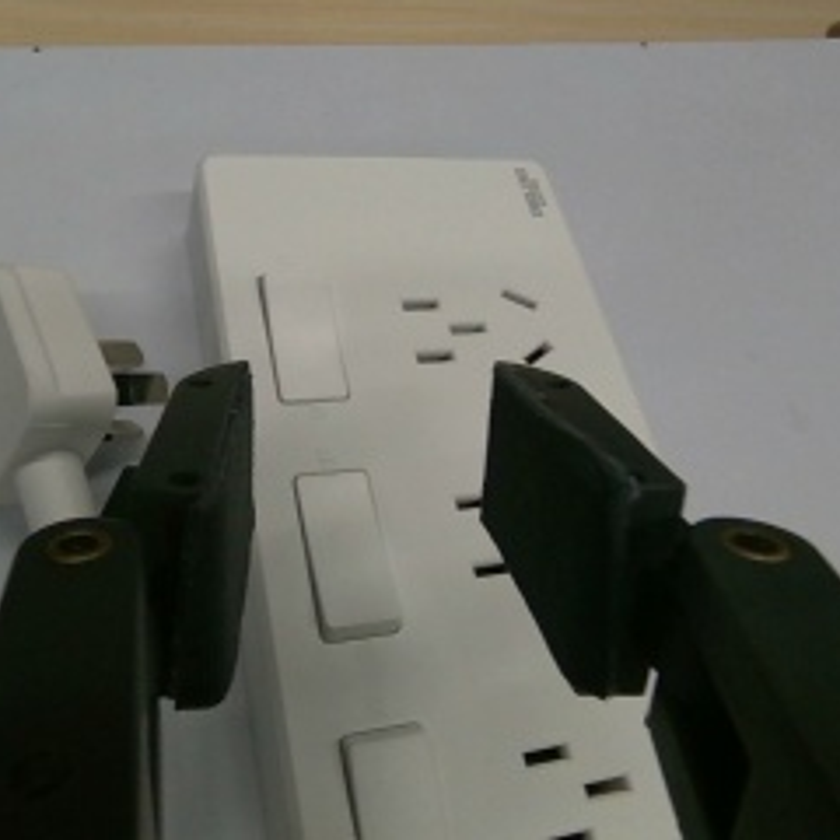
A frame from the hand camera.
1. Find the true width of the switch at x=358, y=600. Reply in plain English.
The true width of the switch at x=358, y=600 is 1.4 centimeters.
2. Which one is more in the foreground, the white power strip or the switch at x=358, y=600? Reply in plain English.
Of the white power strip and the switch at x=358, y=600, nearest the camera position is the switch.
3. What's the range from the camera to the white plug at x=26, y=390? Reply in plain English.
Relative to the camera, the white plug at x=26, y=390 sits at a depth of 12.1 centimeters.
